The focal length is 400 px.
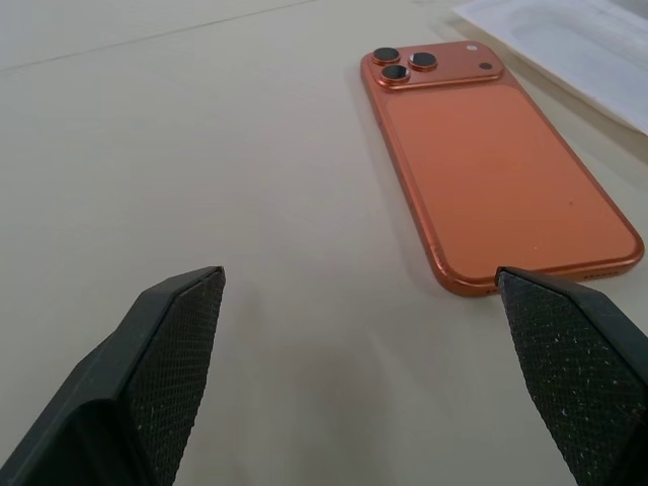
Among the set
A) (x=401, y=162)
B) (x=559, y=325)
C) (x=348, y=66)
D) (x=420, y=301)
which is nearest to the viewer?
(x=559, y=325)

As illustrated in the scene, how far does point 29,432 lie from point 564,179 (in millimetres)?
177

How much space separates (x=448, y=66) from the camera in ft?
0.67

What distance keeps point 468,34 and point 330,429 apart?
0.24 m

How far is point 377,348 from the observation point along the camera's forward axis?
0.12m

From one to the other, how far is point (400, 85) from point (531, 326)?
146 millimetres

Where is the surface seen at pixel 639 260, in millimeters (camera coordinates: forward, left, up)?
(133, -106, -6)

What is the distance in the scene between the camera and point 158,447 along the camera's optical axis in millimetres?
64

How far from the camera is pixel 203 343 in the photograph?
8.6 centimetres

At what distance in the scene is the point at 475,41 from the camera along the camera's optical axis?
0.24 m

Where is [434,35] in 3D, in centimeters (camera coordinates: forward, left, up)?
(24.1, -6.8, 12.7)

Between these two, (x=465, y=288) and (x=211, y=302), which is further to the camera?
(x=465, y=288)

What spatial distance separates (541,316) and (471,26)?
227 millimetres

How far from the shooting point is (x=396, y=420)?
0.348 ft

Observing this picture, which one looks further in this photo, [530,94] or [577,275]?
[530,94]

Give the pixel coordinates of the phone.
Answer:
(485, 162)

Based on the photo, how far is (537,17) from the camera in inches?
9.67

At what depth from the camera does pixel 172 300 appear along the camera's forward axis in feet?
0.24
